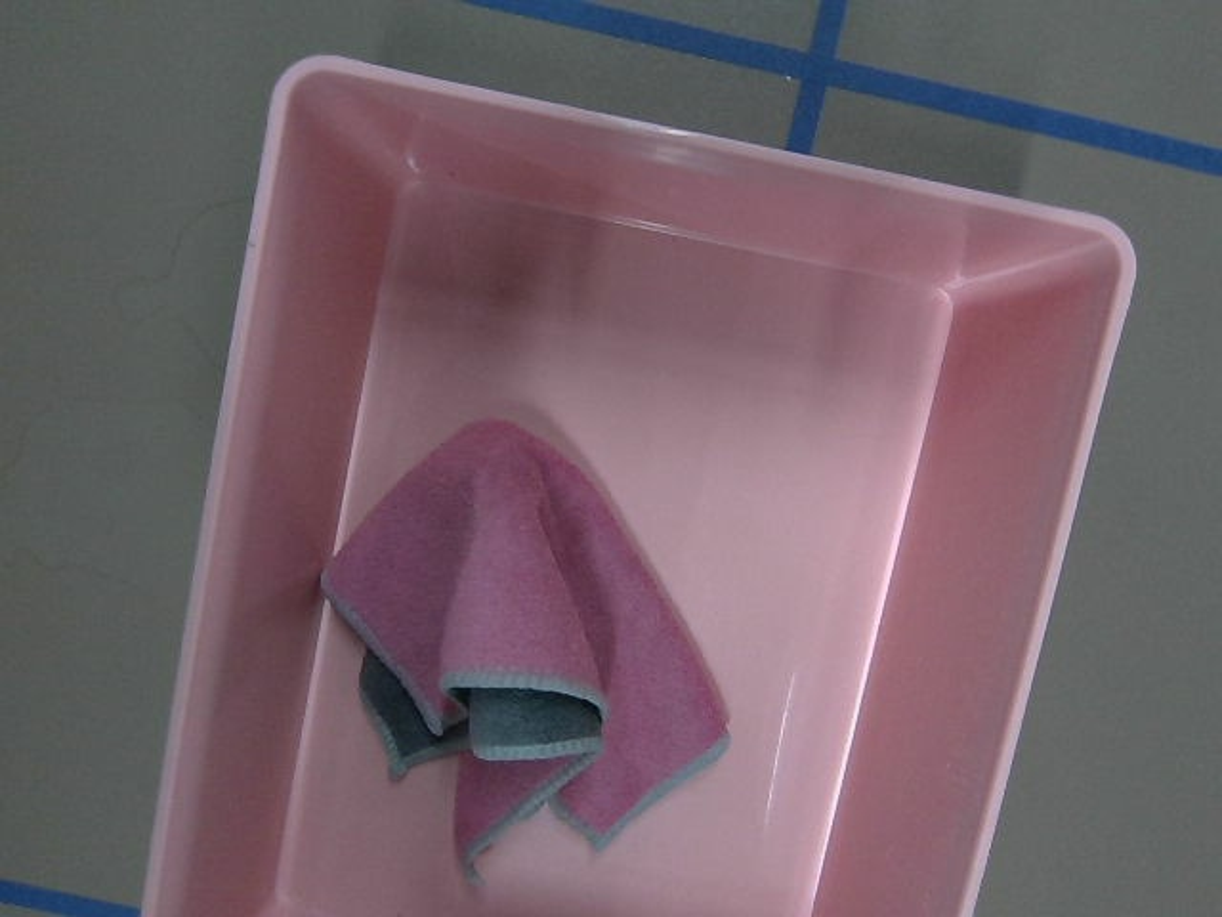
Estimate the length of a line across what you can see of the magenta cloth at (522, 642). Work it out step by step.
True span: about 16.7 cm
Edge pixels: (427, 456), (619, 830)
Span in pixels = sqrt((619 - 427)^2 + (830 - 456)^2) = 420 px
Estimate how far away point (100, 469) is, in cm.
35.3
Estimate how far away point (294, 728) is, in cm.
35.2
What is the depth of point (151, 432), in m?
0.35
